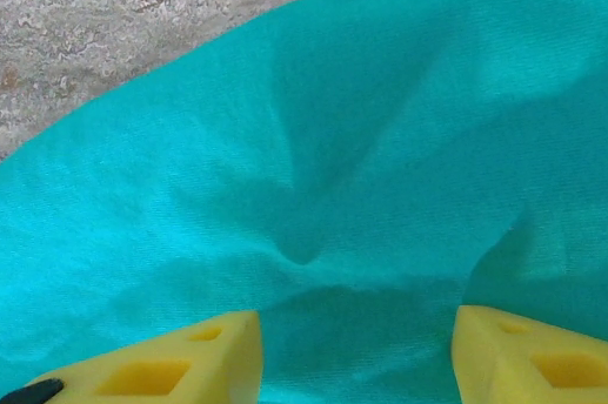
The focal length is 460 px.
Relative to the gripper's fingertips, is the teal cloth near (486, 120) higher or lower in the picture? higher
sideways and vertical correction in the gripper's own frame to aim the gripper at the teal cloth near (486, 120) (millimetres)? right: 25 and up: 40
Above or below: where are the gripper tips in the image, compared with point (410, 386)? above
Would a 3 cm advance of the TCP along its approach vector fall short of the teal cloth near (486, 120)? no
